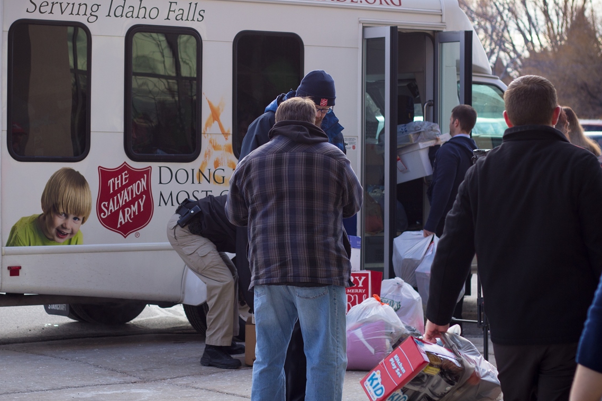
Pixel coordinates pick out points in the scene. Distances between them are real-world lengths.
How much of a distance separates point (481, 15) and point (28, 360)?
4121 cm

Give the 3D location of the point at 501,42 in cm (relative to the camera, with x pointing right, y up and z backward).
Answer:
(934, 736, -4580)

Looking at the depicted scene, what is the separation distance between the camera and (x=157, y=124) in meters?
7.51

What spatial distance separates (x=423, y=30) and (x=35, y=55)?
3408mm

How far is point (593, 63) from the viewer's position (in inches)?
1676

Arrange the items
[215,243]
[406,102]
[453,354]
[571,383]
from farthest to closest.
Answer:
[406,102] > [215,243] > [453,354] > [571,383]

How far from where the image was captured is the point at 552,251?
324 cm

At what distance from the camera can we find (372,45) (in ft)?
27.3

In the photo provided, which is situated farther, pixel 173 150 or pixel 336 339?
pixel 173 150

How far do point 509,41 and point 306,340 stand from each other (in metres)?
43.2

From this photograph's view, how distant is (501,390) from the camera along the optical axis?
3.57 metres

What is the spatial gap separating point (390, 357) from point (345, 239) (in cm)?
89

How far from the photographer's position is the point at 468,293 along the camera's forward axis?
903cm

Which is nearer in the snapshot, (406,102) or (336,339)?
(336,339)

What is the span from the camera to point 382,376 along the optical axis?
409cm

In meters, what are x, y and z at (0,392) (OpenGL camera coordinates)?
(-1.83, -1.17, -5.87)

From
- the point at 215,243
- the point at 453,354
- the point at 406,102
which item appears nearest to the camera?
the point at 453,354

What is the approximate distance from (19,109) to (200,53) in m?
1.51

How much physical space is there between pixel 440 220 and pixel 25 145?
319 centimetres

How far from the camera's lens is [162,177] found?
7.50m

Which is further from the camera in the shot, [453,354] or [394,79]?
[394,79]

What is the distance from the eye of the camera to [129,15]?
741 cm

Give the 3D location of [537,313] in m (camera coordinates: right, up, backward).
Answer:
(0.77, -0.37, -3.23)
